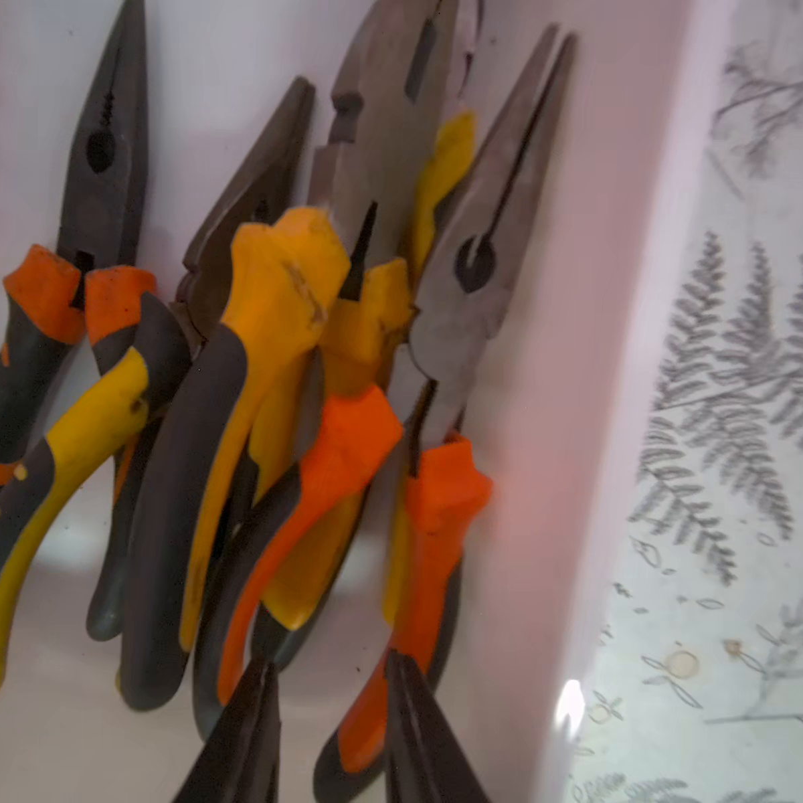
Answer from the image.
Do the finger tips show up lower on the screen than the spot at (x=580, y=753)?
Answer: no
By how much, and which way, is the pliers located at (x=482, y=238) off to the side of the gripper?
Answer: right by 2.8 centimeters
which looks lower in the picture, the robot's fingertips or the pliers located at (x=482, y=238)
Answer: the robot's fingertips
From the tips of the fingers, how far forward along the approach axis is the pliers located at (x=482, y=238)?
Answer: 3.4 centimeters
